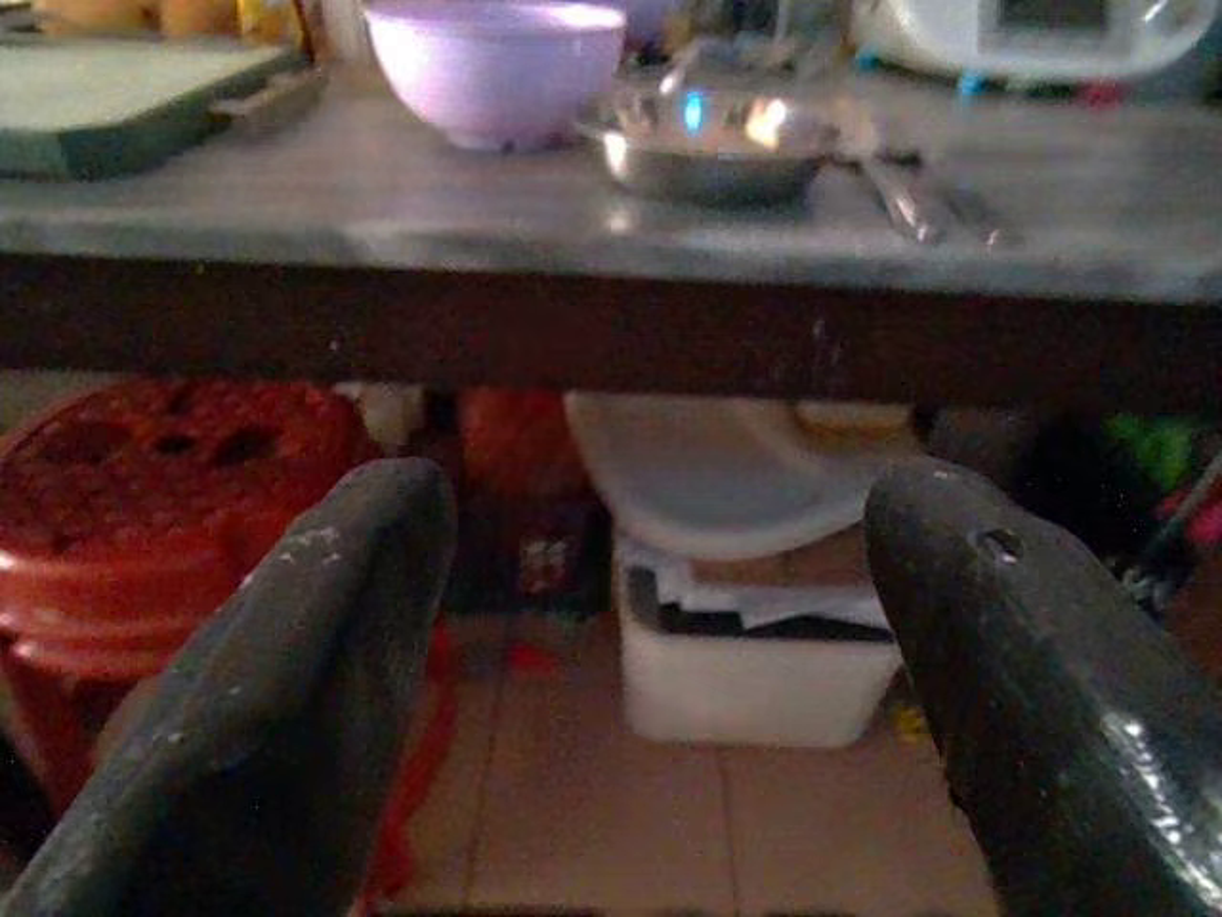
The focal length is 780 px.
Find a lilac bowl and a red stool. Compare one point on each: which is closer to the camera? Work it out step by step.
Lilac bowl: at (493, 67), depth ≈ 37.0 cm
Red stool: at (151, 516), depth ≈ 51.9 cm
Comparison: 37.0 < 51.9
Closer to the camera: lilac bowl
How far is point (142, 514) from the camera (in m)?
0.520
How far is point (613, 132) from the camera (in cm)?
37.4
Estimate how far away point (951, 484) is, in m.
0.087
